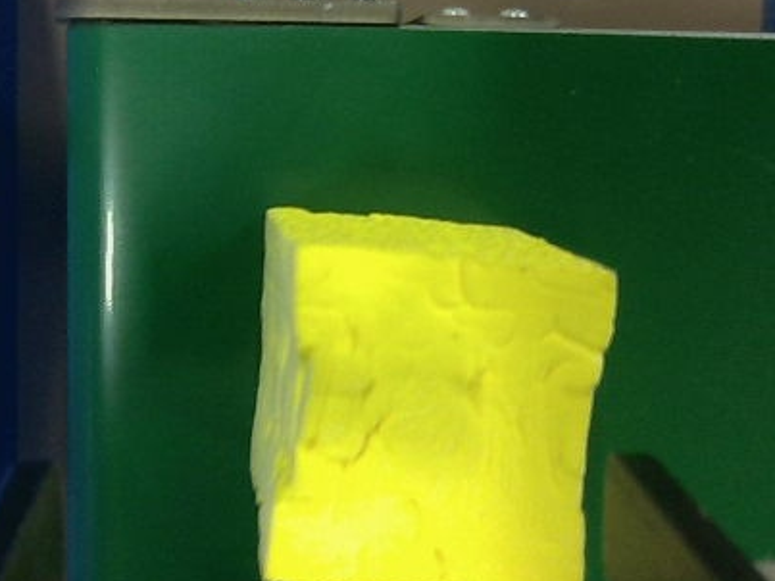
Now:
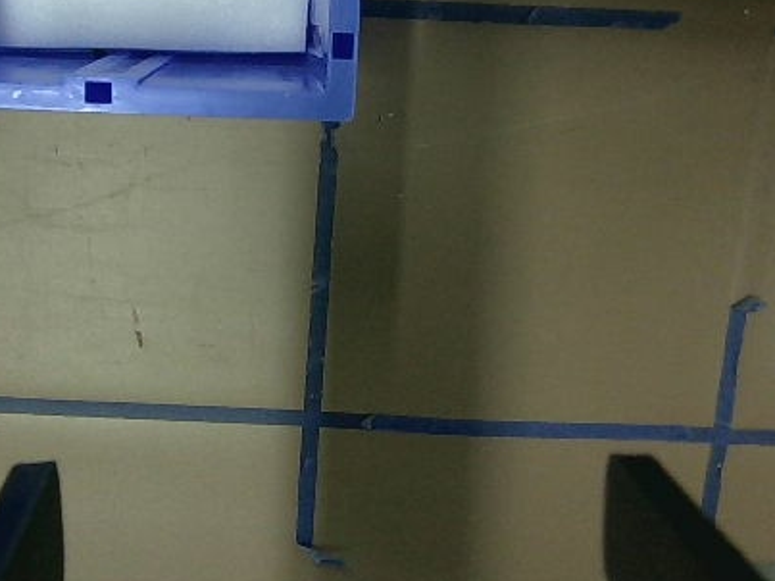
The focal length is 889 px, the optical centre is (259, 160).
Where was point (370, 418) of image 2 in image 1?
out of view
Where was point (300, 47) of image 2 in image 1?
out of view
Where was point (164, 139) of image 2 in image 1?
out of view
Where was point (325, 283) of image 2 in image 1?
out of view
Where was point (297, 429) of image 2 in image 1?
out of view
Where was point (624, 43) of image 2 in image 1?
out of view
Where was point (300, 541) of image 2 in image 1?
out of view
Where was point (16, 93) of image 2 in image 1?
out of view
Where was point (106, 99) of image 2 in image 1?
out of view
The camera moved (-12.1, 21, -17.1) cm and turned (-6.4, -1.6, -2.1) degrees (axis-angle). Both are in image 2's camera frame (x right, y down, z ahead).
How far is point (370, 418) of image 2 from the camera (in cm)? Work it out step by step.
Match in image 1: out of view, so can't triangulate
Depth ≈ 51.9 cm
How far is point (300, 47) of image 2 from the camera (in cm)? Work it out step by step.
Match in image 1: out of view, so can't triangulate
Depth ≈ 44.8 cm
